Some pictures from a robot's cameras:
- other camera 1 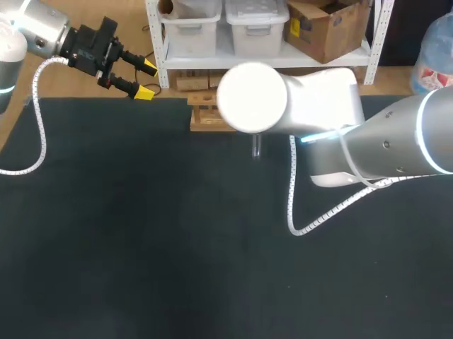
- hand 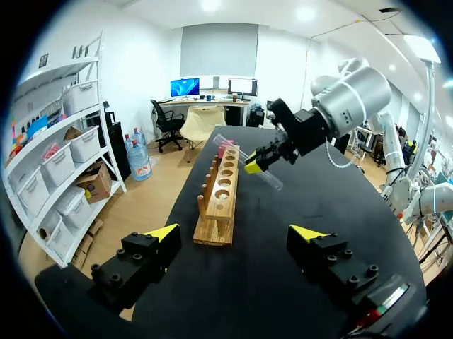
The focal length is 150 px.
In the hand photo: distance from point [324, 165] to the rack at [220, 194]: 0.479 m.
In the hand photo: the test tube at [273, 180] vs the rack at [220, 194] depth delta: 0.105 m.
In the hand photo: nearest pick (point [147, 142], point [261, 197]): Point [261, 197].
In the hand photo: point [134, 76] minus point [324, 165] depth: 1.100 m.
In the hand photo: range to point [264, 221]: 0.289 m.
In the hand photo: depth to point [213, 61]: 2.317 m.
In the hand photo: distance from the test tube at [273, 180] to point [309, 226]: 0.137 m.
